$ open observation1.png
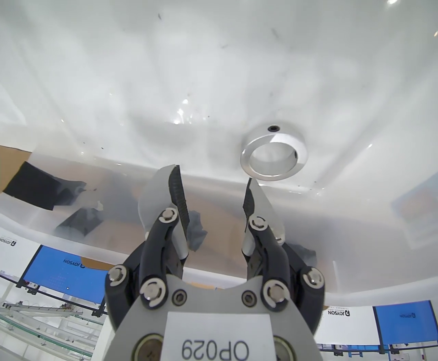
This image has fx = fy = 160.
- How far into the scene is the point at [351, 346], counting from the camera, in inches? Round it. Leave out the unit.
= 82
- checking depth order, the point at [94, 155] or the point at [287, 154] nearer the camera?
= point at [287, 154]
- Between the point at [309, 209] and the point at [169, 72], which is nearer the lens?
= point at [169, 72]
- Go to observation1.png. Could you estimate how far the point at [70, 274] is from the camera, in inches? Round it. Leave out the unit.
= 88
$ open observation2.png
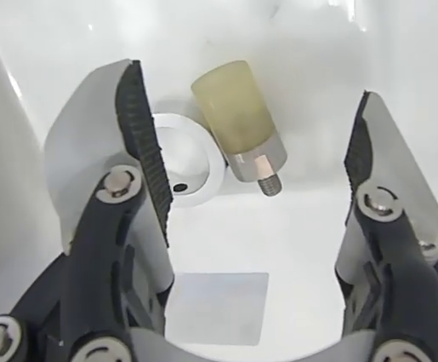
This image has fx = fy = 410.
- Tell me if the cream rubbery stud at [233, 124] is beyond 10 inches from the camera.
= No
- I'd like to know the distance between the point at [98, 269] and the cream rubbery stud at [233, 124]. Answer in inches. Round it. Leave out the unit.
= 4
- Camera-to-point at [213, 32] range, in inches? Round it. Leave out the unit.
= 6
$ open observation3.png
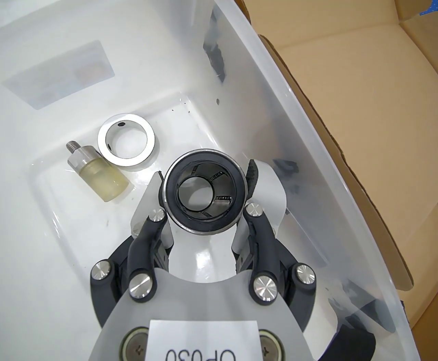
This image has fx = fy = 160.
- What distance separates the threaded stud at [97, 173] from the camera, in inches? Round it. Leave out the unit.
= 5
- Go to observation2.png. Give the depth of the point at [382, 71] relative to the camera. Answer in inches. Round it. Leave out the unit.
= 6
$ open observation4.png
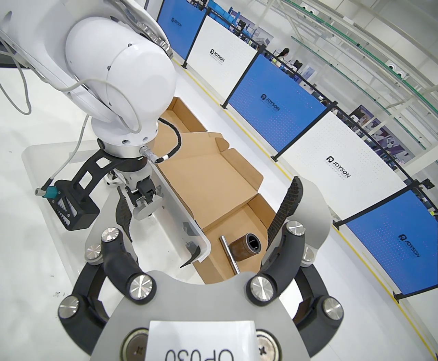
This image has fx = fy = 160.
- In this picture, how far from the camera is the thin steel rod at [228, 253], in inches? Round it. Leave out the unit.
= 16
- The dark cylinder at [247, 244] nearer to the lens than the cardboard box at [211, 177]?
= Yes
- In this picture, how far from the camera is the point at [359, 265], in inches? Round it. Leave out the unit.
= 79
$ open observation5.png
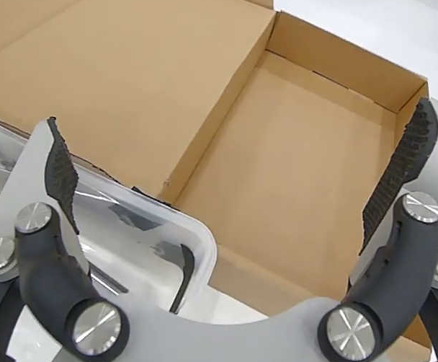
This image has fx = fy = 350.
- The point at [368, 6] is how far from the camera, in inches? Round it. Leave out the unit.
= 71
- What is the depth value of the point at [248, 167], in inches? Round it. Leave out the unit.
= 14
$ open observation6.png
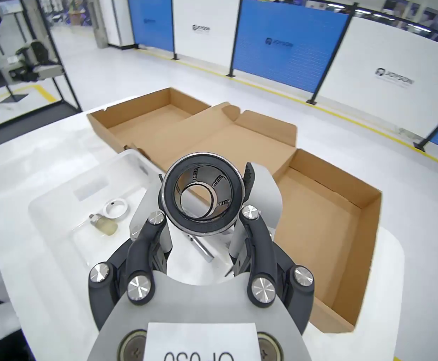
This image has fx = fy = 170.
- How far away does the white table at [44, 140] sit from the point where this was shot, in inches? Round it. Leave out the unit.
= 18
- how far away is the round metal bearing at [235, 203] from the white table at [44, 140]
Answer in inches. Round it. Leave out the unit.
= 25
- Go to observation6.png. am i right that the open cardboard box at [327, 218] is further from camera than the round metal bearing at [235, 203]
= Yes
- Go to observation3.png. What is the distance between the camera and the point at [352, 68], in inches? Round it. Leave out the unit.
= 6
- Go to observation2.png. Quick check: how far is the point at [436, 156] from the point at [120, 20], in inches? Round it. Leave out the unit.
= 6
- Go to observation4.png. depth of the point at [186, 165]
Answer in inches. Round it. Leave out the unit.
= 19
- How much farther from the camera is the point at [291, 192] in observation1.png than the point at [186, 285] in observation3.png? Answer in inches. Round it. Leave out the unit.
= 4
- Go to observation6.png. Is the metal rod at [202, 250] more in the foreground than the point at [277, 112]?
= Yes
